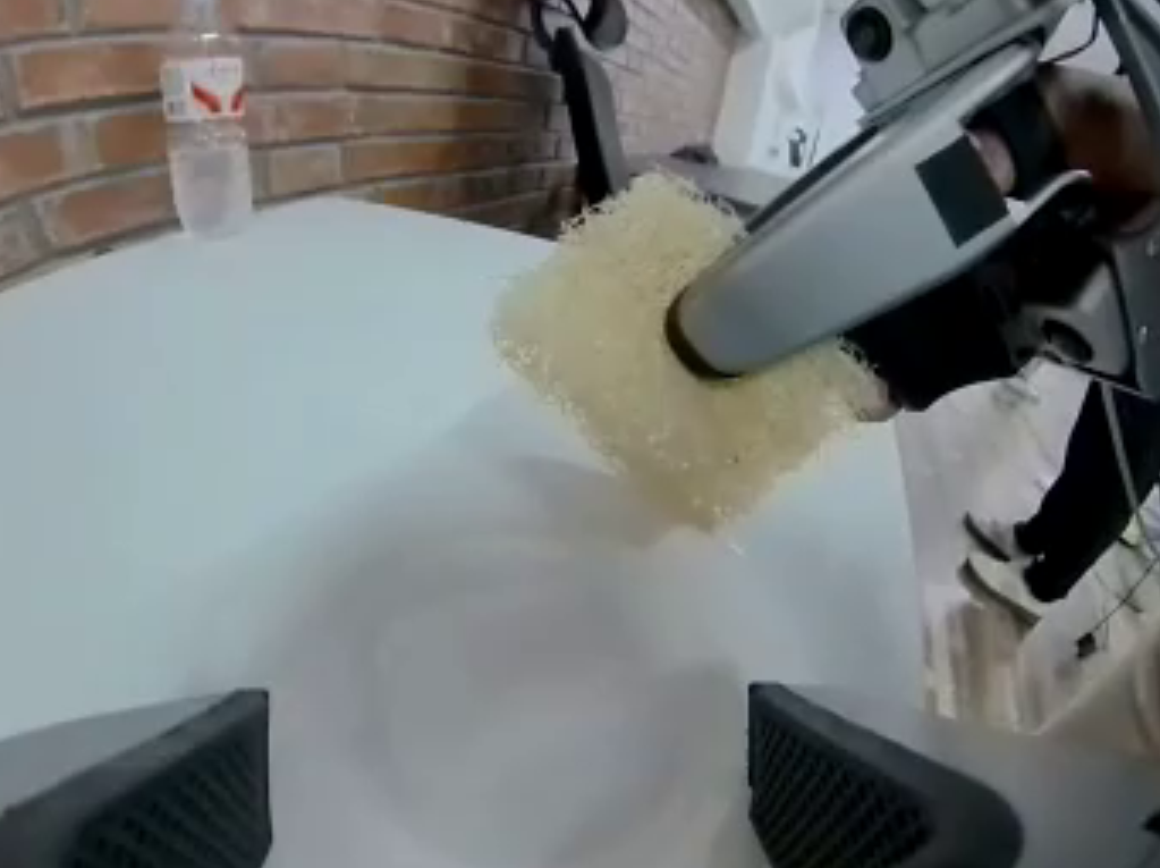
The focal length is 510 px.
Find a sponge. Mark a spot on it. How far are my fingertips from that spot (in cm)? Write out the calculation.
Where the fingertips would meet: at (553, 682), depth ≈ 11.0 cm
Sponge: at (576, 325), depth ≈ 11.2 cm
Forward = object depth - fingertip depth = 11.2 - 11.0 = 0.2 cm
Right of the fingertips ≈ 0.5 cm
Down from the fingertips ≈ -8.0 cm
Total distance = √(forward² + right² + down²) = √(0.2² + 0.5² + (-8.0)²) = 8.0 cm
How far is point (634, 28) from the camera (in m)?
1.109
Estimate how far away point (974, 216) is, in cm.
7.9
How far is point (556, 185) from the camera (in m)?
1.075
